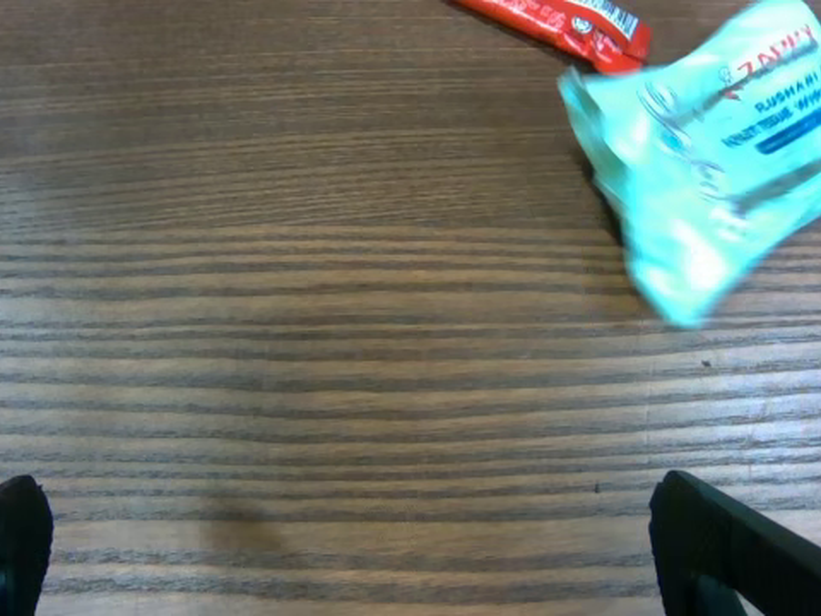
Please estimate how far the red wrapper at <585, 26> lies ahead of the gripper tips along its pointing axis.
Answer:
16.0 cm
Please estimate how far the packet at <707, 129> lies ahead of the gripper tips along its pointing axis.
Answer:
11.7 cm
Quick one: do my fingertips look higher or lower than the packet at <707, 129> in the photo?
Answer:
Lower
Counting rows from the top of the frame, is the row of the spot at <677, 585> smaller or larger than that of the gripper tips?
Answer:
Larger
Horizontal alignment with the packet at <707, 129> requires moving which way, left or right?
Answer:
Right
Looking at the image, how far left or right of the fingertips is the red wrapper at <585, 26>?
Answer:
Right by 8.3 cm
